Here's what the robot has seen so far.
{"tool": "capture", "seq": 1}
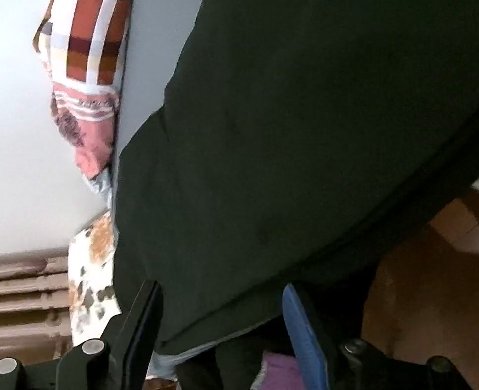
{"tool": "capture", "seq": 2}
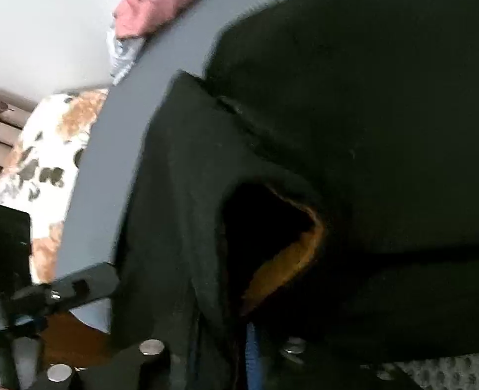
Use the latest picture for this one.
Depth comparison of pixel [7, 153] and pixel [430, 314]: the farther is pixel [7, 153].
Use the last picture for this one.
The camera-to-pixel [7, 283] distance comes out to 7.1 inches.
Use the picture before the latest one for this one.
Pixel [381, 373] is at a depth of 2.4 inches.
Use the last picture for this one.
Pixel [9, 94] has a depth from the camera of 35.1 inches.
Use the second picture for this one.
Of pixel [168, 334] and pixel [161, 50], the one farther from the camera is pixel [161, 50].
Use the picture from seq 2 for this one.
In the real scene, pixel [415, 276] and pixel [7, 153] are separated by 47.7 inches, point to point.
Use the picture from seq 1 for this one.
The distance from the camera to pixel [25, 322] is 39.6 inches.
